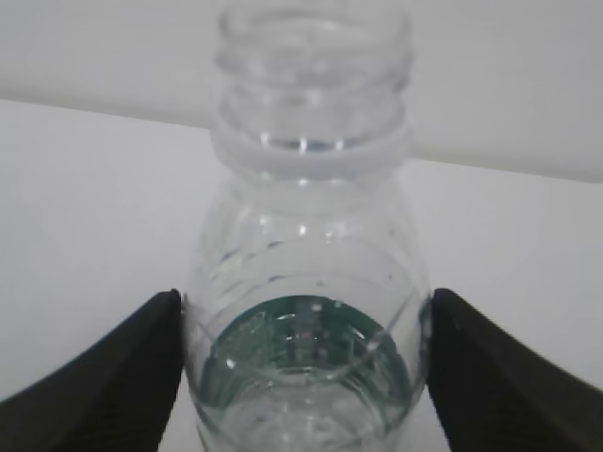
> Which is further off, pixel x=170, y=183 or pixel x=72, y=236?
pixel x=170, y=183
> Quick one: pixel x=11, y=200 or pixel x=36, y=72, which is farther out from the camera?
pixel x=36, y=72
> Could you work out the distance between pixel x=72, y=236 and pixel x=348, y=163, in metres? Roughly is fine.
0.22
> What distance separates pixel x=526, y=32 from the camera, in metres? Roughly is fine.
0.34
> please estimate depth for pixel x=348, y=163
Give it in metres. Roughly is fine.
0.39
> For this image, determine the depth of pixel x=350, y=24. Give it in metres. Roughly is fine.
0.37
